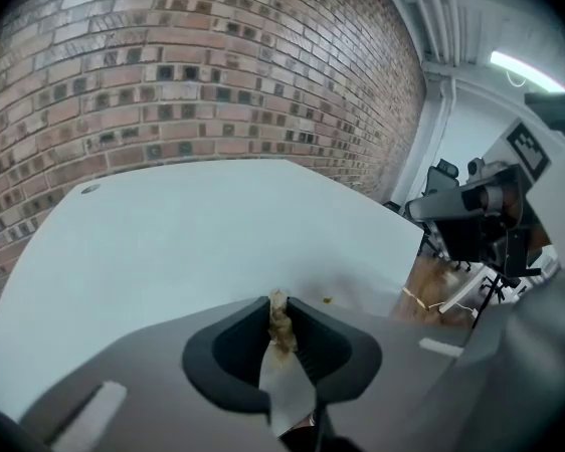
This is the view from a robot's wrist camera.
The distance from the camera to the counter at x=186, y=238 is 179 mm.
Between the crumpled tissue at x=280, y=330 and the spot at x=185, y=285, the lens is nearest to the crumpled tissue at x=280, y=330.
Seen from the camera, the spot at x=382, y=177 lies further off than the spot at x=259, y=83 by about 1302 mm.
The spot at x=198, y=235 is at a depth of 188 mm.
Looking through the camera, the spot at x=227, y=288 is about 138 mm away.
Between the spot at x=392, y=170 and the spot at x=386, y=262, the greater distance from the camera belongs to the spot at x=392, y=170.
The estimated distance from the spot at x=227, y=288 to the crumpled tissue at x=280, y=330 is 69 mm.
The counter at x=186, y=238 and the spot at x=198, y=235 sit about 17 mm from each other.
